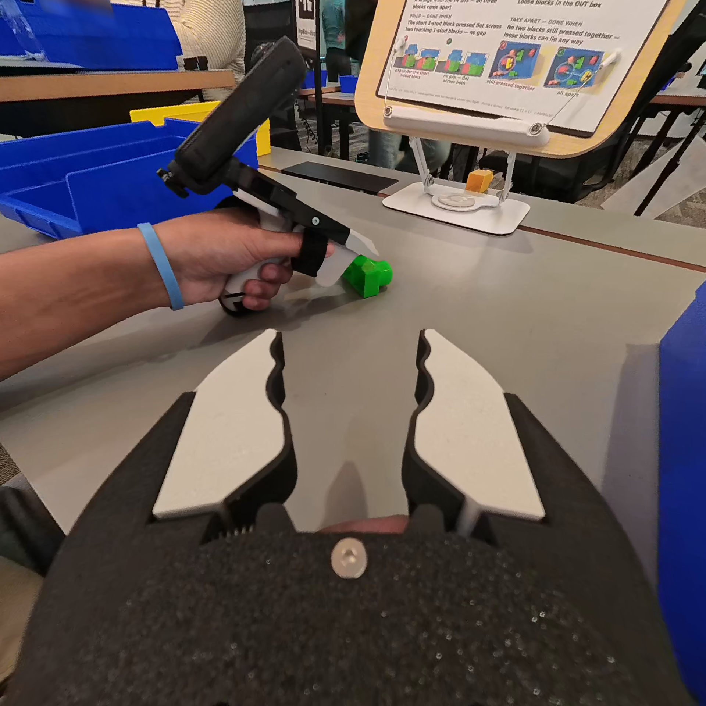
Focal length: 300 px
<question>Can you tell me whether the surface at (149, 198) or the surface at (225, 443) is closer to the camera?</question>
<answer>the surface at (225, 443)</answer>
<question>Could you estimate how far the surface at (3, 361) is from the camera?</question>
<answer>20.2 cm</answer>
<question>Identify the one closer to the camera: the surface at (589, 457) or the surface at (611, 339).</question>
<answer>the surface at (589, 457)</answer>
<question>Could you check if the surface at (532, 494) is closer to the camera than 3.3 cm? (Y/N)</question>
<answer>N</answer>
